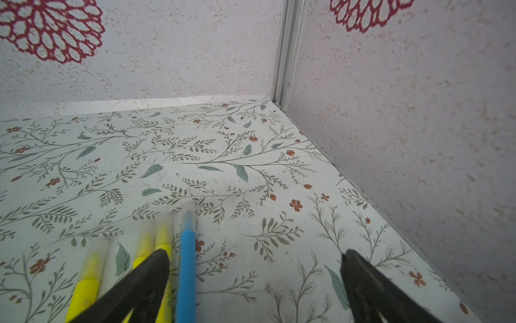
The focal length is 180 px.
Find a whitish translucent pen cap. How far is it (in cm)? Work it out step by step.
Pixel: (92, 267)
Edge pixels: (84, 258), (104, 262)
Apparent span = √((104 − 84)² + (262 − 258)²) = 20 px
True span ≈ 1.9 cm
Distance = focal length × true span / apparent span = 180 × 1.9 / 20 = 17.1 cm
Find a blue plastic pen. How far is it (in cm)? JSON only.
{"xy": [185, 305], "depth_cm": 14.4}
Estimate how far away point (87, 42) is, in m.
0.345
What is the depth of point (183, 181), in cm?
25.4
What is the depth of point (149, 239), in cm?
18.4
